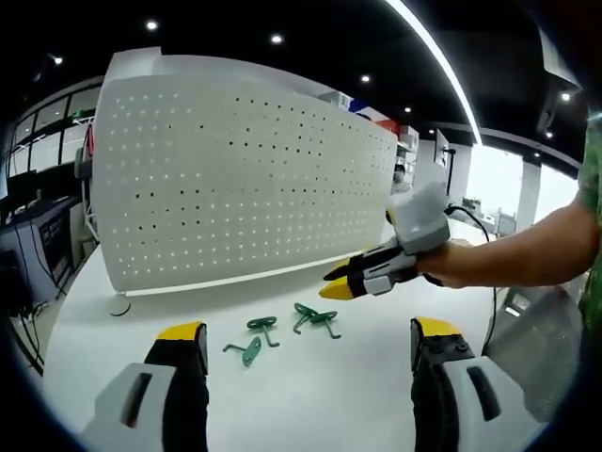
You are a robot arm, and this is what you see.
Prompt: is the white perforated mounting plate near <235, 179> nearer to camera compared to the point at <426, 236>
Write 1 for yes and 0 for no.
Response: 0

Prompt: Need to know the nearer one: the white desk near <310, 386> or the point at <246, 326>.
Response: The white desk near <310, 386>.

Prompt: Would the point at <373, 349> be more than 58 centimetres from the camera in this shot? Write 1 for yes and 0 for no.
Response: 0

